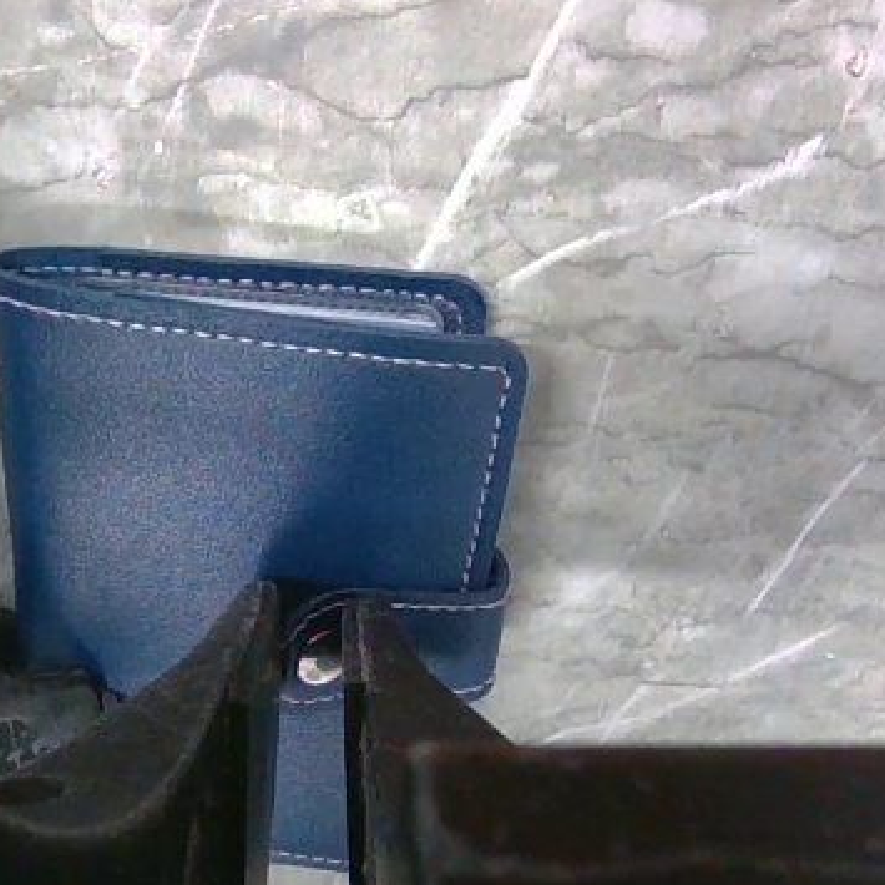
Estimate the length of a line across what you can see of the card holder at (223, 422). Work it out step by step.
True span ~ 7.8 cm
Opposite edges: (14, 542), (506, 579)
Span in the image = sqrt((506 - 14)**2 + (579 - 542)**2) = 493 px
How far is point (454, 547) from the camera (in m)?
0.146
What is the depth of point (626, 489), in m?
0.158
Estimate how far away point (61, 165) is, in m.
0.142
